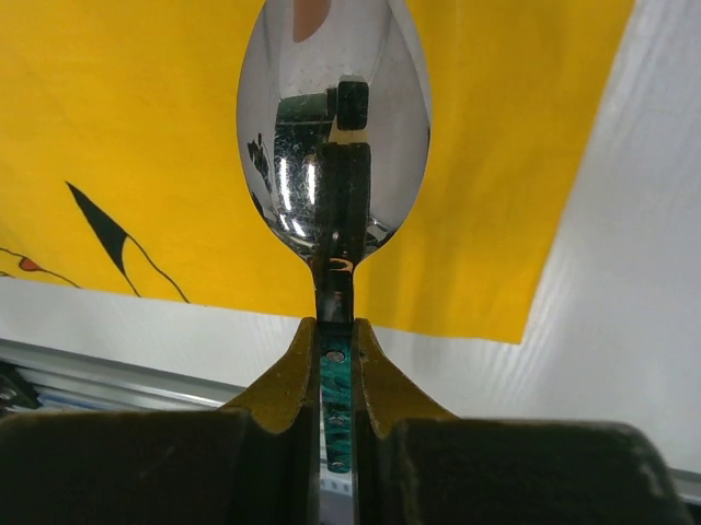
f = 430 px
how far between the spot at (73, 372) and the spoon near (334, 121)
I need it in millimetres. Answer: 372 mm
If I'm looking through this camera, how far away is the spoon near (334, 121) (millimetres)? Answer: 93 mm
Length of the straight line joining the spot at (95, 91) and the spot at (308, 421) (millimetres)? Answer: 161 mm
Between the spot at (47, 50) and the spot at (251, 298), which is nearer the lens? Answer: the spot at (47, 50)
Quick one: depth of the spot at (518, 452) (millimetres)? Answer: 32 mm
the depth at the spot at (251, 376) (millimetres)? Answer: 295 mm
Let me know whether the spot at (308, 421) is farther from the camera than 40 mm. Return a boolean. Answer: true
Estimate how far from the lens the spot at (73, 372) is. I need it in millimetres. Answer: 359 mm
